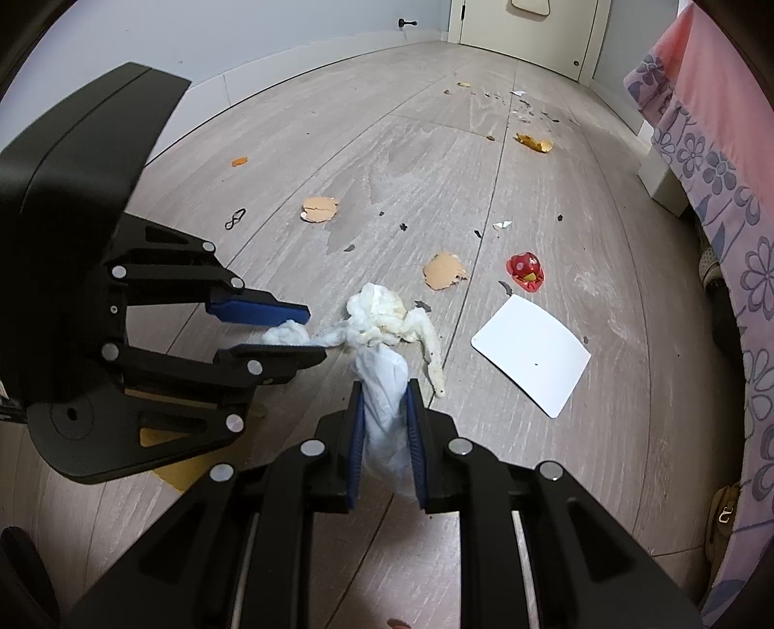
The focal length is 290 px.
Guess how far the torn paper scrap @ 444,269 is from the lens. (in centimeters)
19.1

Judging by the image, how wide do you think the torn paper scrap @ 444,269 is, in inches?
1.1

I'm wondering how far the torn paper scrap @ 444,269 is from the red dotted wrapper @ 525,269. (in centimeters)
6.1

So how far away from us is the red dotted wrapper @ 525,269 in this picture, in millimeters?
191

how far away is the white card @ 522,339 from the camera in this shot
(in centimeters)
17.1

